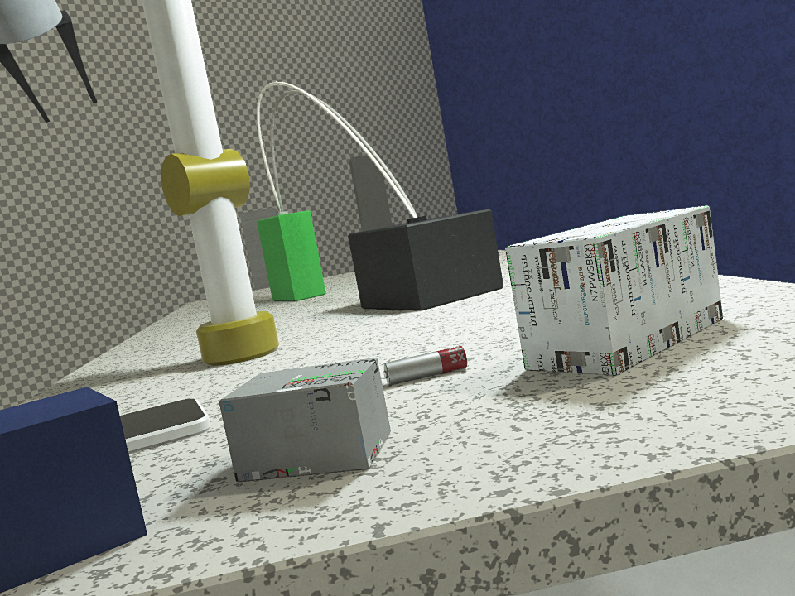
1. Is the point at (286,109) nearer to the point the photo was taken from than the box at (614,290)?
no
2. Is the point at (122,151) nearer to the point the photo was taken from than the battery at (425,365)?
no
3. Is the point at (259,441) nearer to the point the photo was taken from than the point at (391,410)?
yes
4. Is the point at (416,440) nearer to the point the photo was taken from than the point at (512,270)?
yes
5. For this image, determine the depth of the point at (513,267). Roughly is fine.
16 inches
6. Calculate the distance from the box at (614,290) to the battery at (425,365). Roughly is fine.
5 inches
